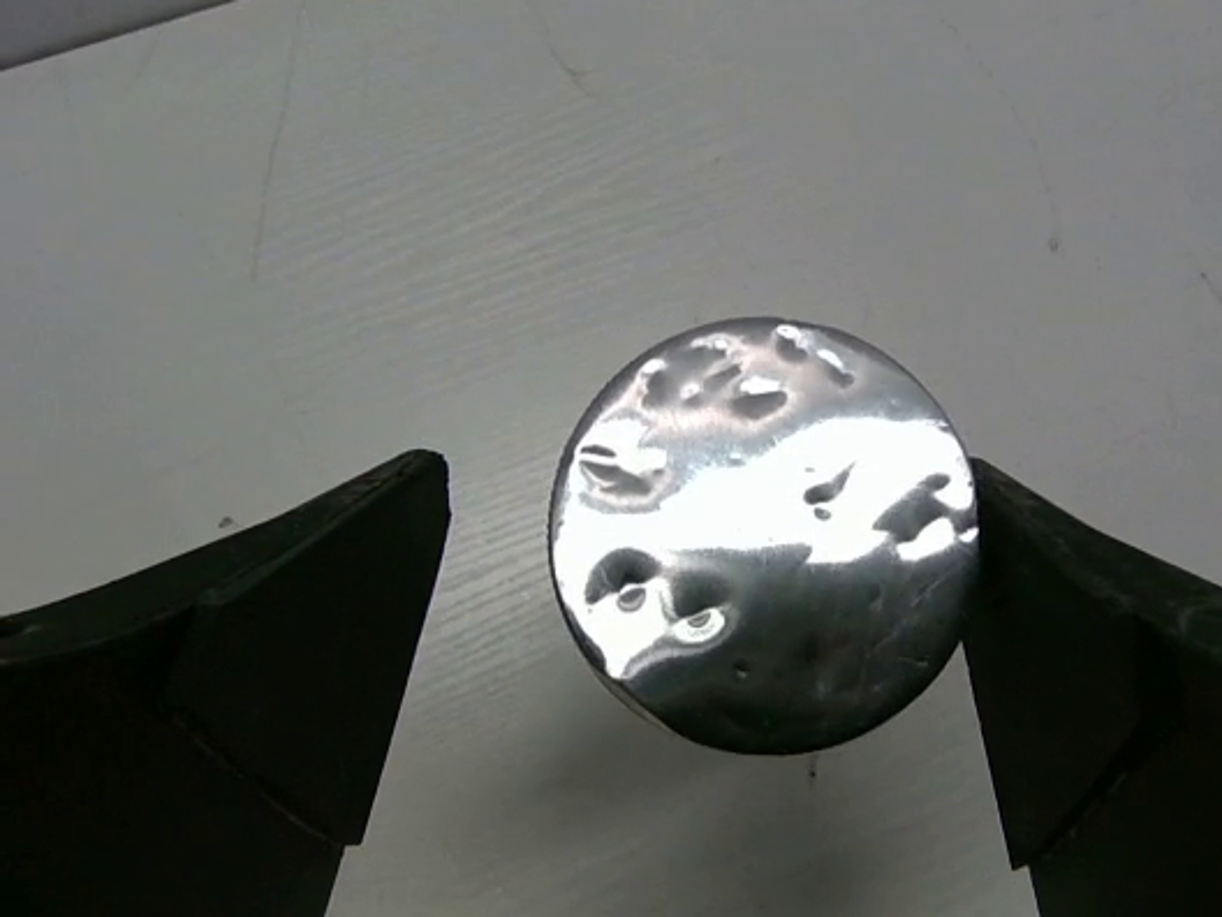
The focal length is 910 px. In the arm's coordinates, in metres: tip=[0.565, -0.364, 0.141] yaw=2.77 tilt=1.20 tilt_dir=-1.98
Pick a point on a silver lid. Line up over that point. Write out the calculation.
Silver lid: pixel (764, 531)
Spot straight below the gripper: (690, 472)
Gap right in the picture ~ 0.008 m
Gap up in the picture ~ -0.013 m
Picture right, in the arm's axes = (cos(yaw), sin(yaw)) = (cos(2.77), sin(2.77)) = (-0.932, 0.363)
Picture up, in the arm's axes = (-sin(yaw), cos(yaw)) = (-0.363, -0.932)
Move = gap right * picture right + gap up * picture up = 0.008 * (-0.932, 0.363) + (-0.013) * (-0.363, -0.932) = (-0.003, 0.015) m
Goal = tip + move = (0.565, -0.364) + (-0.003, 0.015) = (0.562, -0.349) m
Distance to move = sqrt((-0.003)**2 + 0.015**2) = 0.015 m
Lined up already (within 0.02 m)? 0.015 < 0.02, so yes
